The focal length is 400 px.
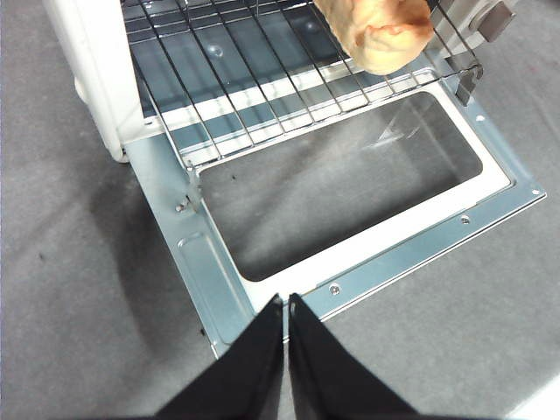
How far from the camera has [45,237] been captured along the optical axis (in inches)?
10.96

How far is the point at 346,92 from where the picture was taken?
33.8 cm

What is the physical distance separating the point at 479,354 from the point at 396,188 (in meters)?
0.148

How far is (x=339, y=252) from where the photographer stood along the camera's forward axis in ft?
0.885

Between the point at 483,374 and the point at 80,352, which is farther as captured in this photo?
the point at 483,374

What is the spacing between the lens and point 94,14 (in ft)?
0.558

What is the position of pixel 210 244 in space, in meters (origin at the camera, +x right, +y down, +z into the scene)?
(-0.049, 0.022, 0.254)

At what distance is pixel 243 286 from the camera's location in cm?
24.9

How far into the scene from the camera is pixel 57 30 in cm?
19.0

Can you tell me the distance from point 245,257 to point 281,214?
0.046 meters

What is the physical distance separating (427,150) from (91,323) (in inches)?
12.36

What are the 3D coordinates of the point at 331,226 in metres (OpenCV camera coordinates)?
(0.037, 0.013, 0.325)

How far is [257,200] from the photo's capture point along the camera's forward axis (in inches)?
12.66

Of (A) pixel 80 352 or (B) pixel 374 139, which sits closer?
(A) pixel 80 352

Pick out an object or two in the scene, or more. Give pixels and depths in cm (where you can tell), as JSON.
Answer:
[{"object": "door", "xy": [209, 280], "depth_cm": 24.5}, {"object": "rack", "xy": [255, 78]}, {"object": "bread", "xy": [377, 31], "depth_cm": 26.3}]

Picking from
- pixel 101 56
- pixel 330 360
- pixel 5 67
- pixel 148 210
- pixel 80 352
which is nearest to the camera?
pixel 330 360

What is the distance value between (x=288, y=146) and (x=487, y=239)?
0.194 meters

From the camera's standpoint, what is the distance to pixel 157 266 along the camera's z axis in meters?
0.286
